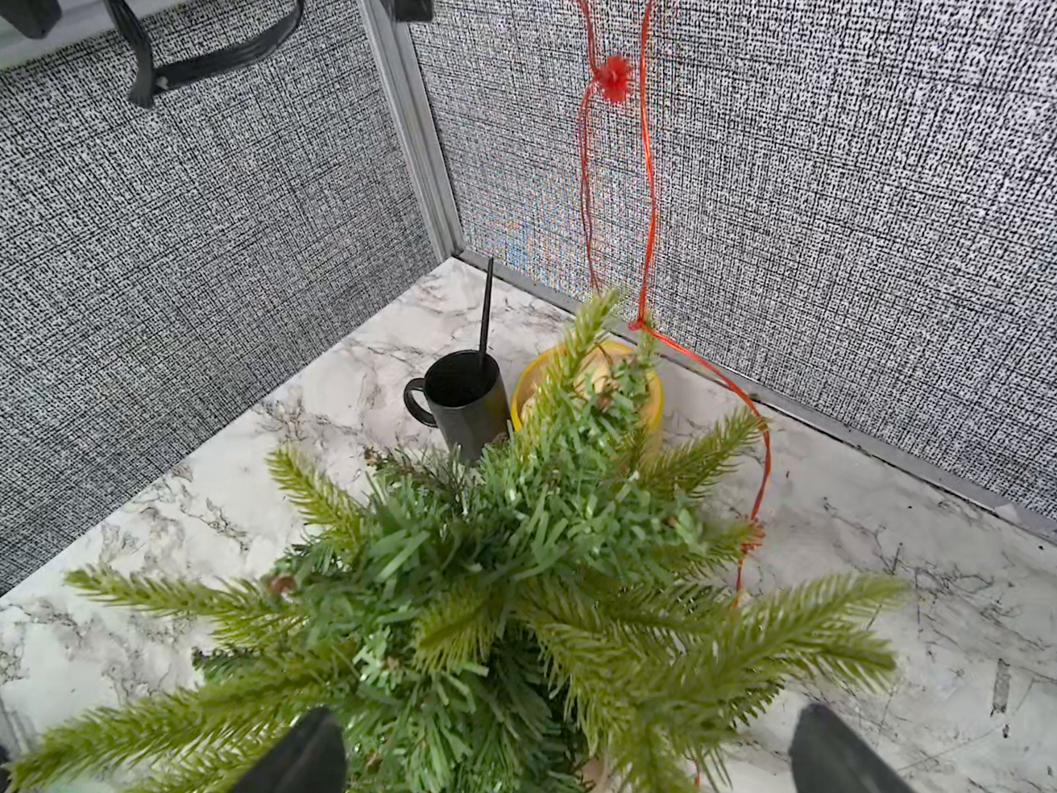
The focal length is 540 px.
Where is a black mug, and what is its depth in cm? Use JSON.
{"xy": [461, 384], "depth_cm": 60.8}
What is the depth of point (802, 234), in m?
0.504
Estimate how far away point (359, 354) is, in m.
0.779
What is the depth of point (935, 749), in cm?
41.3
